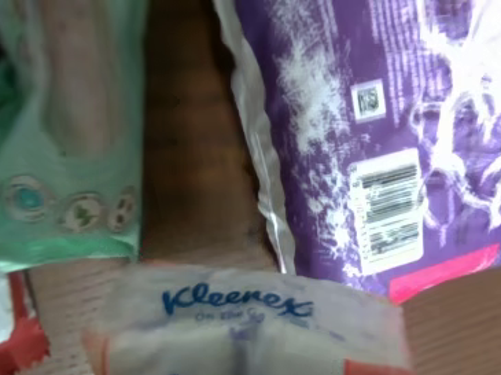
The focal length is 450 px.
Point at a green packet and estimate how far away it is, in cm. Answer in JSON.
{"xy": [26, 190], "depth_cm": 11.2}
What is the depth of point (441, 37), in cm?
10.5
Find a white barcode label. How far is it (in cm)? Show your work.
Pixel: (386, 176)
Endpoints: (354, 216), (421, 208)
Size in the image = √((421 - 354)² + (216 - 208)²) = 67 px
True size ≈ 1.9 cm
Distance from the camera = focal length · true size / size in the image = 450 · 1.9 / 67 = 12.8 cm
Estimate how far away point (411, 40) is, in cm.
10.6
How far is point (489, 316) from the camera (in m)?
0.211
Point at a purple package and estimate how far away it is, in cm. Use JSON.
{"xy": [453, 118], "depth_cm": 11.2}
